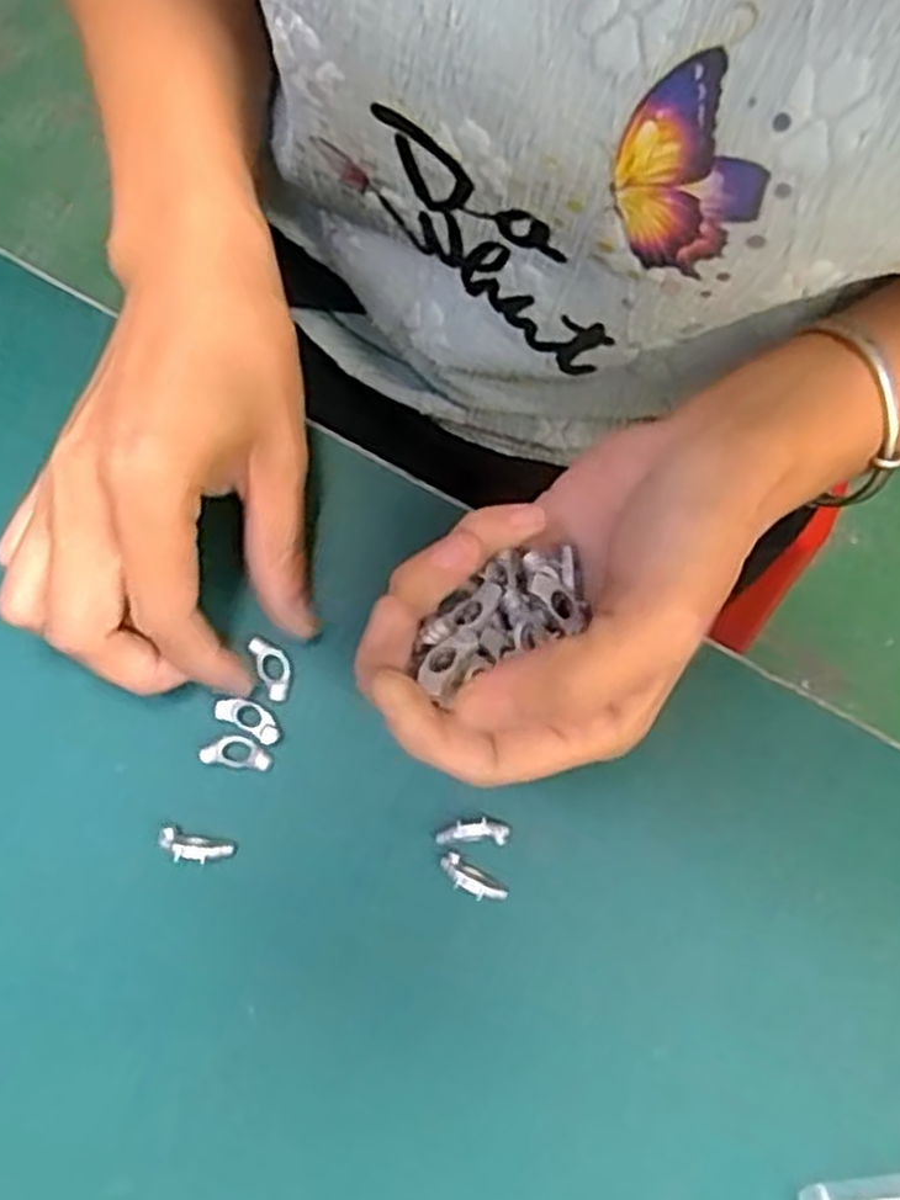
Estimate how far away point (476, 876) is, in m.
0.269
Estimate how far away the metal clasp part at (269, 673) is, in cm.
28.2
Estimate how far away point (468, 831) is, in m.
0.272
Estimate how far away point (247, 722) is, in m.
0.275
